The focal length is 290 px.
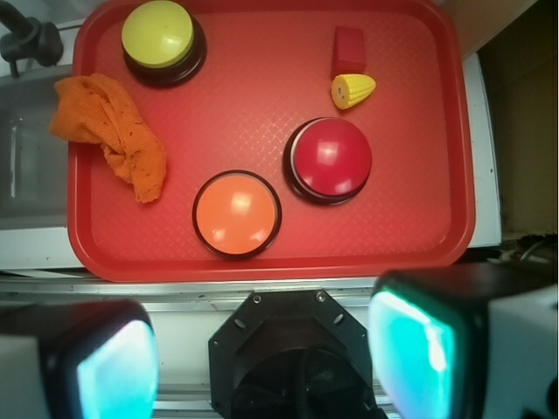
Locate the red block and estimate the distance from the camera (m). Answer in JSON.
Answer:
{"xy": [348, 47], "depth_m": 0.277}

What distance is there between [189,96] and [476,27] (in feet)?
0.989

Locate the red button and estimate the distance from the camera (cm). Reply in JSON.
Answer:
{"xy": [330, 160], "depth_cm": 25.7}

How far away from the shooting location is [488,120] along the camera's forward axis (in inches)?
11.85

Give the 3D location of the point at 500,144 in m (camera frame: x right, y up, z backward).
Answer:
(0.259, 0.077, -0.298)

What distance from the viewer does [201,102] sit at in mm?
292

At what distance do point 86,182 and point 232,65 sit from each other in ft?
0.628

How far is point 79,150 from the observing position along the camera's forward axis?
275 millimetres

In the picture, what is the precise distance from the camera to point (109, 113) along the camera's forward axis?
9.05 inches

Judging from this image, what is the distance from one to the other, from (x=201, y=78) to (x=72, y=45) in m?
0.152

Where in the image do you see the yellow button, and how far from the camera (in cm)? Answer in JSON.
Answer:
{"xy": [159, 35], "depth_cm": 26.1}

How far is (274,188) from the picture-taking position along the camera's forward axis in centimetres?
29.0

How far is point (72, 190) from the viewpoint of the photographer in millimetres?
274

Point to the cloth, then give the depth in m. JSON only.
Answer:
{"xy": [108, 131], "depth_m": 0.233}

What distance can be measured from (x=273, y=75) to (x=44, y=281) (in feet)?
1.048

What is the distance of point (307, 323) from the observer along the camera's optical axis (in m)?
0.249

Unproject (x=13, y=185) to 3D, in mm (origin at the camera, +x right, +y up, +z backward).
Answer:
(-269, 30, -286)

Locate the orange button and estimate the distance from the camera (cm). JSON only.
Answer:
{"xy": [237, 214], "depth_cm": 25.4}

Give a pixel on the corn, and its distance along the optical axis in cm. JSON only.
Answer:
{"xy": [352, 89], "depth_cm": 26.3}

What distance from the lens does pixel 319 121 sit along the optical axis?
0.866 ft
